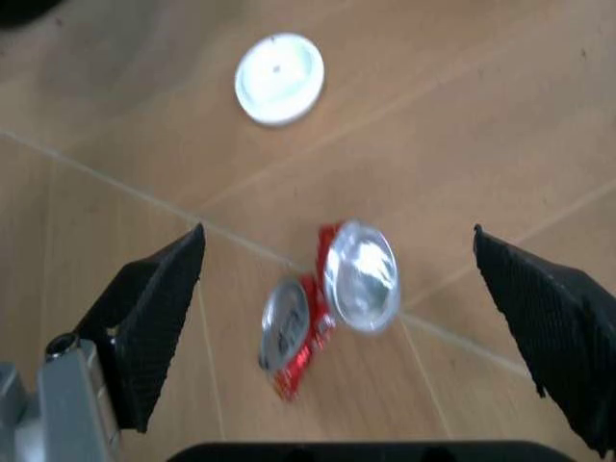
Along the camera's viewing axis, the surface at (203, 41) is thirty-six centimetres out.
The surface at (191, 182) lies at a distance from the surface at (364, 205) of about fifteen centimetres.
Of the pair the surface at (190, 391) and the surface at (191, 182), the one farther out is the surface at (191, 182).
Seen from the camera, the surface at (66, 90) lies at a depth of thirty-seven centimetres.
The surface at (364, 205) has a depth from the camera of twenty-four centimetres.
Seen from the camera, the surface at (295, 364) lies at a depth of twenty centimetres.
